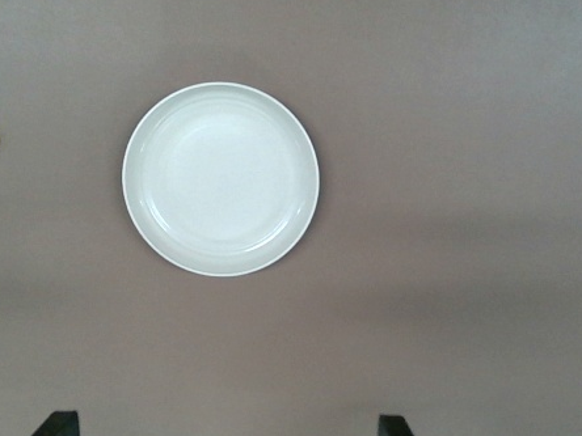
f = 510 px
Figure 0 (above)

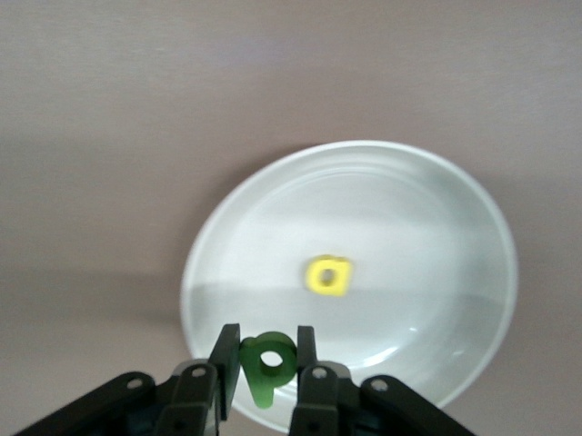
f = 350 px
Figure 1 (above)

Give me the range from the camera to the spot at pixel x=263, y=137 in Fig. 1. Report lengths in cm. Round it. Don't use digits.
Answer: Twenty centimetres.
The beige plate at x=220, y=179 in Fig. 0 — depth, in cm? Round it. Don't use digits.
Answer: Fifty-three centimetres.
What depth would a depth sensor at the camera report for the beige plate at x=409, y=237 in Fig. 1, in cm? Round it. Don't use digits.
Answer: Twenty-two centimetres.
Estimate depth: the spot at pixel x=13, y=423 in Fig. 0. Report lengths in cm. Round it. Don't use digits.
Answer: Fifty-nine centimetres.
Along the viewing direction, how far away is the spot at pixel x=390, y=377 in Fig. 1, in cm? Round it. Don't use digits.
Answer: Eleven centimetres.
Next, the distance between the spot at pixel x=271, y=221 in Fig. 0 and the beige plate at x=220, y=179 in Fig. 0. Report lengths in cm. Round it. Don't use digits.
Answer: Seven centimetres.
